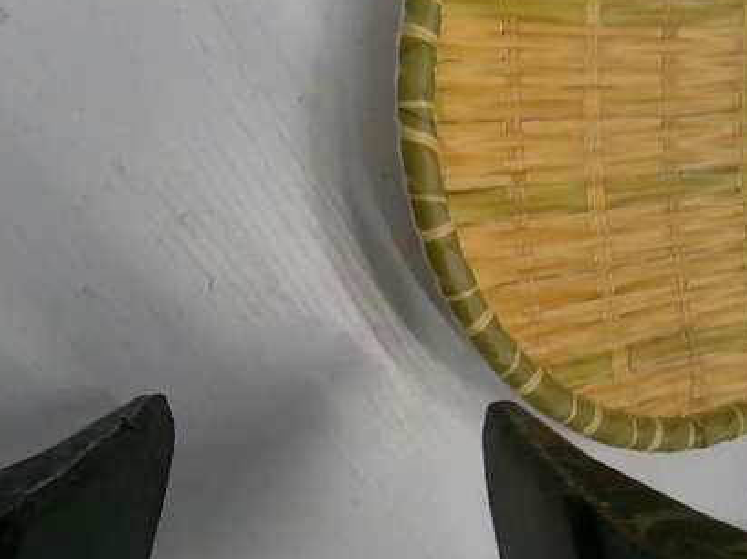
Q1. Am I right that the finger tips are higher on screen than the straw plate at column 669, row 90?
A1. no

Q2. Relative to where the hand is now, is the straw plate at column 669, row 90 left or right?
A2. right

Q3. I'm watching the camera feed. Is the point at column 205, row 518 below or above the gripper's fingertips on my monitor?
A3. below

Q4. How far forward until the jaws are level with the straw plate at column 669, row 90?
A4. 90 millimetres

